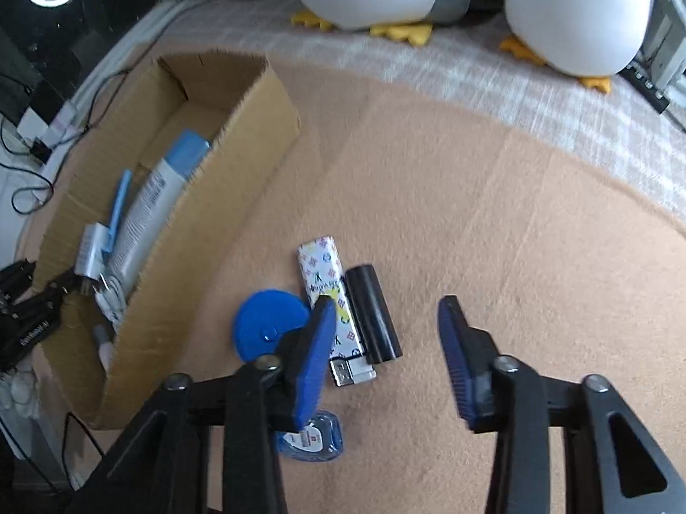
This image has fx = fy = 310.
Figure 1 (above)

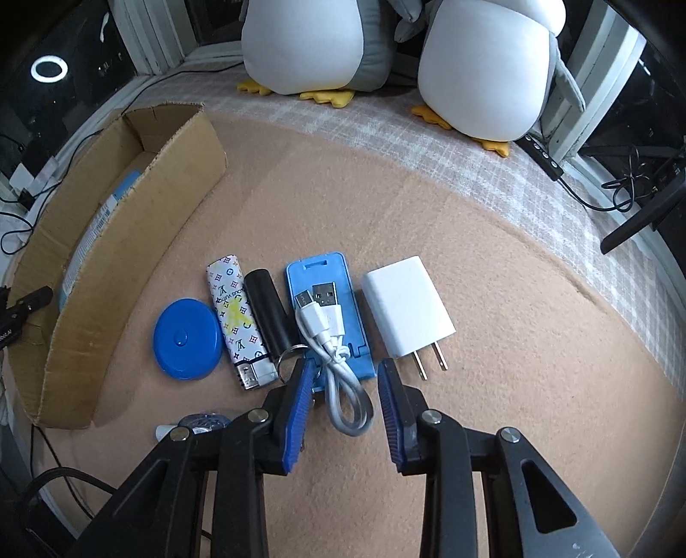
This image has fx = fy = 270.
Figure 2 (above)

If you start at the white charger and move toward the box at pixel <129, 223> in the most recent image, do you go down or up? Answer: Up.
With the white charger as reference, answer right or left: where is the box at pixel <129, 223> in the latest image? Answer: Left.
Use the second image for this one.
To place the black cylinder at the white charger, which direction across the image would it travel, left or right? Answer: Right.
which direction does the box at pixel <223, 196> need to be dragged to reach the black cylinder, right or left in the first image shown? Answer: Right.
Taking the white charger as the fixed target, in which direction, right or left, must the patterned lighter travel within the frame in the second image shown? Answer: Right.
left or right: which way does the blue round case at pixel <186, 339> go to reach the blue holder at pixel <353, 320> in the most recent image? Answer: Right.
